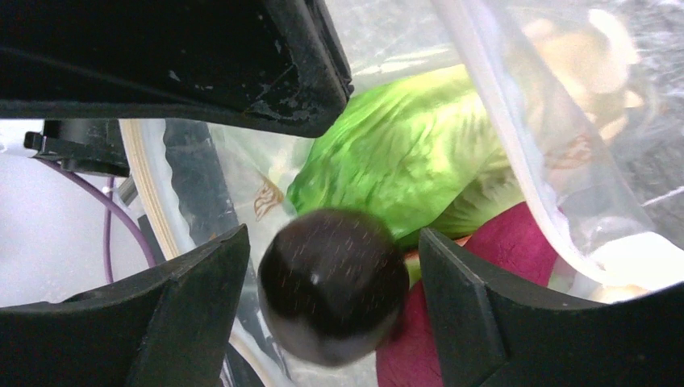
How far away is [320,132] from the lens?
76mm

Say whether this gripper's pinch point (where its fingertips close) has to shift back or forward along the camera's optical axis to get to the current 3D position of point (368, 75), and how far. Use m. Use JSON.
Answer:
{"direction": "forward", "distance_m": 0.191}

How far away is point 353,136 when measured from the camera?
6.96 inches

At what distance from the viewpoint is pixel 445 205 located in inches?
6.11

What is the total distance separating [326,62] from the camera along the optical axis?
2.38 inches

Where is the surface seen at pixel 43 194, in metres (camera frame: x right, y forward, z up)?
(-0.425, 0.482, -0.004)

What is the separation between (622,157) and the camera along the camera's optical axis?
0.869 ft

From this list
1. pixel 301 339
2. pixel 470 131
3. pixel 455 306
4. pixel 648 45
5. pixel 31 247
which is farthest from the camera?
pixel 31 247

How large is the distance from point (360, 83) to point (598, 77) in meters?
0.198

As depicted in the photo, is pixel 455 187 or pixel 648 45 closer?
pixel 455 187

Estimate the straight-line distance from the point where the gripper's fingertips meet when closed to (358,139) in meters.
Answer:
0.053

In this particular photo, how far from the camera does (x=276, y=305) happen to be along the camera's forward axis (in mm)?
131

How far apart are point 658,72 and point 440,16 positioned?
6.94 inches

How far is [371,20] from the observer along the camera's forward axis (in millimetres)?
345

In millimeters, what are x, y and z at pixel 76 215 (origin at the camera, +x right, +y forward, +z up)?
(-358, 456, -31)

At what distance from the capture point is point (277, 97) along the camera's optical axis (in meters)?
0.063

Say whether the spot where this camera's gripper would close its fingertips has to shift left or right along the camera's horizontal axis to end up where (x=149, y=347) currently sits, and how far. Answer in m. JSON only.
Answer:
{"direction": "left", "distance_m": 0.038}

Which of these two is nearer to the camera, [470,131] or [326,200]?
[470,131]

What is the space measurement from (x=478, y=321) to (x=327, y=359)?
70mm

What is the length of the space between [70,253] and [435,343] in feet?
1.692

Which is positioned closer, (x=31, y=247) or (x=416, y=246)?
(x=416, y=246)

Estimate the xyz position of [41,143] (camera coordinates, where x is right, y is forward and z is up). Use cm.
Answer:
(-22.4, 25.3, 3.6)

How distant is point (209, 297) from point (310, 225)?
4.7 cm

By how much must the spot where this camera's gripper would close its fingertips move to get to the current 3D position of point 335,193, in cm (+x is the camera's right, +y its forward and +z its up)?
(0.0, 2.7, 1.8)

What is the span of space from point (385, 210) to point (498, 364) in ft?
0.308

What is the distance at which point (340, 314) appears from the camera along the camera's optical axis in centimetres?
12.5

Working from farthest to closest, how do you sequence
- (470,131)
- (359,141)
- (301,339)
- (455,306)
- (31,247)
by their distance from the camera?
1. (31,247)
2. (359,141)
3. (470,131)
4. (301,339)
5. (455,306)
